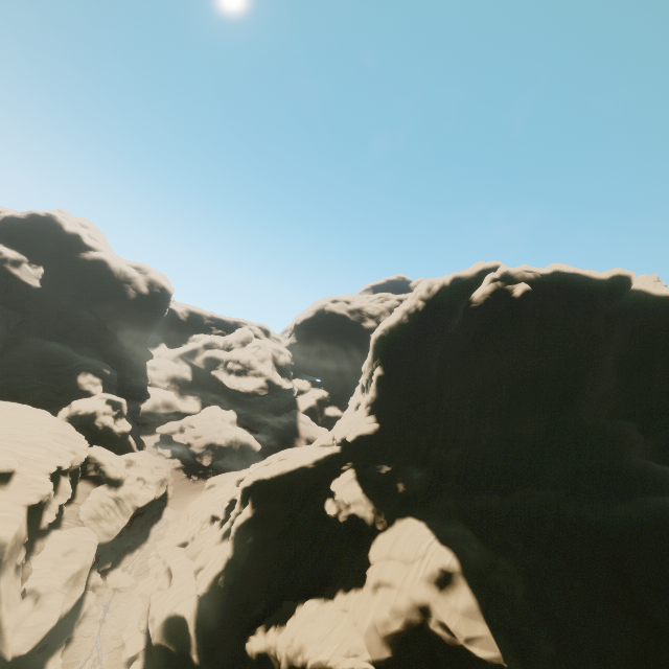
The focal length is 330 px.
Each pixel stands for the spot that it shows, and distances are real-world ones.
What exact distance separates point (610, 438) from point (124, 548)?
171 feet

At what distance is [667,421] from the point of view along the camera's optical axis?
31234mm

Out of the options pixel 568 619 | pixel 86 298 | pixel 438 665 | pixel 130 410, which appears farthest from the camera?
pixel 86 298

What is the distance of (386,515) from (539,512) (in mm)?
12328

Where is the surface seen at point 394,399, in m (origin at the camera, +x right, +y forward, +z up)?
(6.22, 34.62, -6.76)

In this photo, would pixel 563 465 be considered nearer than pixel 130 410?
Yes

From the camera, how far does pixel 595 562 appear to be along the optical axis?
24062 millimetres

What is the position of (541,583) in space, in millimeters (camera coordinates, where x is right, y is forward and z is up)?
(14364, 23156, -17259)

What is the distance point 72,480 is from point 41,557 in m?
10.5

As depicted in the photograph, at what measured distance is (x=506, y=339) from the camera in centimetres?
2931

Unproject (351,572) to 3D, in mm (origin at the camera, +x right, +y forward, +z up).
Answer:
(1354, 26250, -18662)

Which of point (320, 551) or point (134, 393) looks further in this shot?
point (134, 393)

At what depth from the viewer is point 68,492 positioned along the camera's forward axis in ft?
117

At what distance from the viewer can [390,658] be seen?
67.5 feet

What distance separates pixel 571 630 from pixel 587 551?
5587mm

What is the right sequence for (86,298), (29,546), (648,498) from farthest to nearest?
1. (86,298)
2. (29,546)
3. (648,498)

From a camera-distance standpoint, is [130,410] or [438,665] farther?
[130,410]

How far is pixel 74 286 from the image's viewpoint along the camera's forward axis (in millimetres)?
65938

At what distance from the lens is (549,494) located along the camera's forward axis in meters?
28.0

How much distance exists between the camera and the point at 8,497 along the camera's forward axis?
29312mm

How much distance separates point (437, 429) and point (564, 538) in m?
12.8

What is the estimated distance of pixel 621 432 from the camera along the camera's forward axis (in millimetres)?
28750

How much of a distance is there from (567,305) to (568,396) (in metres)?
8.04
